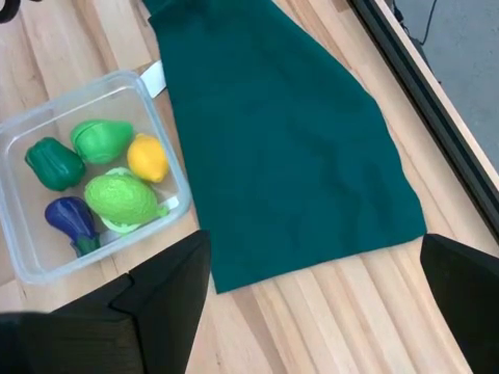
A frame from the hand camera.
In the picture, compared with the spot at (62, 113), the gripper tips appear lower.
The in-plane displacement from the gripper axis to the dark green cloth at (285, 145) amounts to 0.7 cm to the left and 3.2 cm down.
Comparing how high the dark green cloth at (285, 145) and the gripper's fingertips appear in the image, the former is higher.
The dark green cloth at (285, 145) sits 27.7 cm from the gripper's fingertips.
